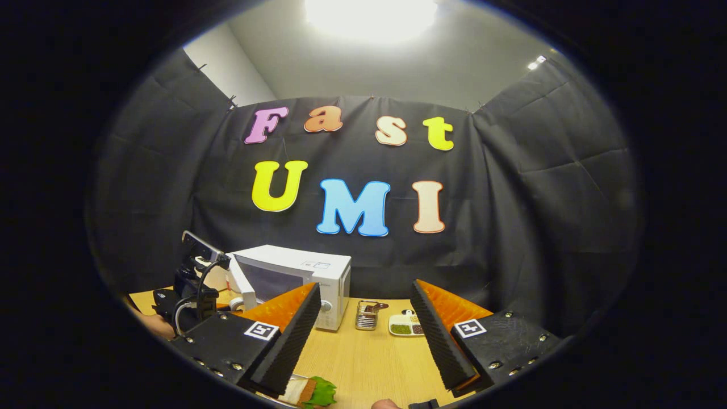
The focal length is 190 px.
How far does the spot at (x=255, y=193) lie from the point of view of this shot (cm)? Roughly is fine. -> 86 centimeters
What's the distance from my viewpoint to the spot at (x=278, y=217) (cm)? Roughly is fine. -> 85 centimeters
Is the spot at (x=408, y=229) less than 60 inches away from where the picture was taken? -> yes
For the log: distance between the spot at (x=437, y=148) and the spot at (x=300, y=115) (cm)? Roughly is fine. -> 87 centimeters
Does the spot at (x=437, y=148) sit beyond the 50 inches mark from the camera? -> no
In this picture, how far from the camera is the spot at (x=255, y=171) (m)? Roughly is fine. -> 0.89 meters
